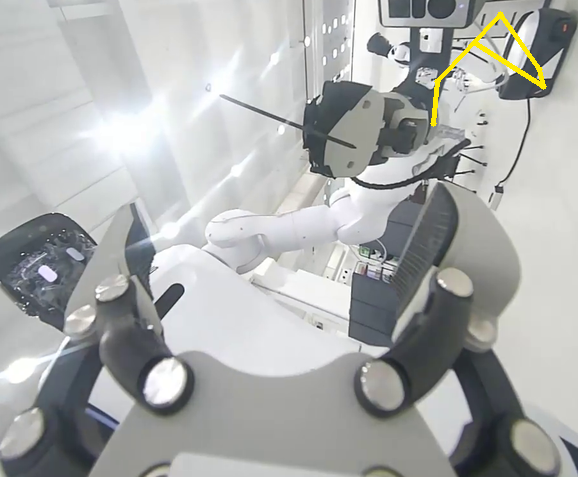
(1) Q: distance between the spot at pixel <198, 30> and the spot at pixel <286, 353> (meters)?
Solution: 5.68 m.
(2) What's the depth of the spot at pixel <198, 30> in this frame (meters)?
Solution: 4.31 m.
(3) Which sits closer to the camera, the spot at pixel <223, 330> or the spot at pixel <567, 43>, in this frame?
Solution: The spot at pixel <223, 330>.
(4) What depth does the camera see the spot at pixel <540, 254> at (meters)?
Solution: 2.17 m.
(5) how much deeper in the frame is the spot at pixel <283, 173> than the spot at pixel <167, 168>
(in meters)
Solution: 2.58 m.
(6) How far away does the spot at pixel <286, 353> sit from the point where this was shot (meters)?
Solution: 0.40 m.
